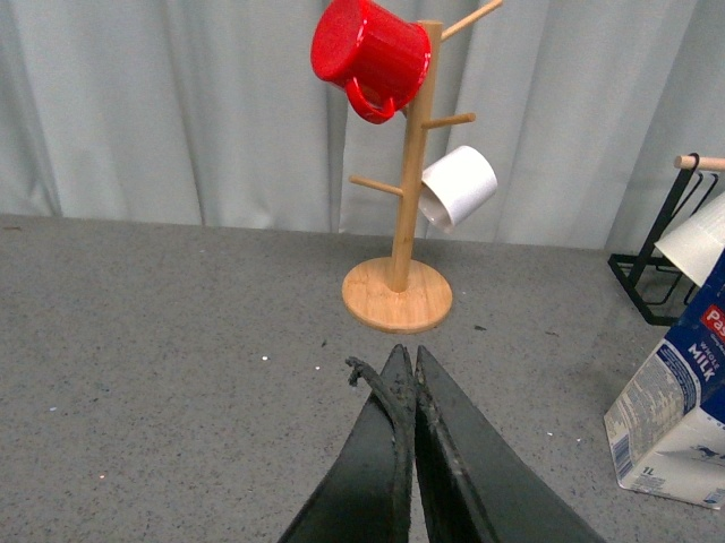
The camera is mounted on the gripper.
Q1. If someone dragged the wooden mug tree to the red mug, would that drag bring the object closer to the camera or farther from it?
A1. closer

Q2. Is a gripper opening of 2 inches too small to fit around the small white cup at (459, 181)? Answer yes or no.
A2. yes

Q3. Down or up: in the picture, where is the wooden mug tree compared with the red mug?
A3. down

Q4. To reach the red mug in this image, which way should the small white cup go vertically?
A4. up

